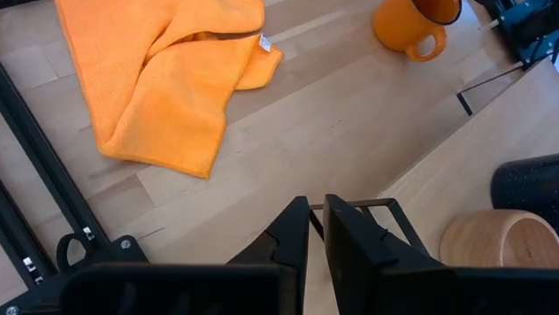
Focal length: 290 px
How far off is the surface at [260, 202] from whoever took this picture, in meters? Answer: 0.395 meters from the camera.
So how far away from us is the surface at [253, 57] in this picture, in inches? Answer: It's roughly 16.4 inches from the lens.
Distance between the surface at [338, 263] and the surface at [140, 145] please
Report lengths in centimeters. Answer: About 30.5 centimeters, straight-line.
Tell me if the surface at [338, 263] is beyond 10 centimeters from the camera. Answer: no
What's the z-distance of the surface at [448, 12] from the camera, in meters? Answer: 0.441 meters, roughly.
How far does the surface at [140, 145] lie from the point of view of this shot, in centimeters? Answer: Approximately 32.8 centimeters.
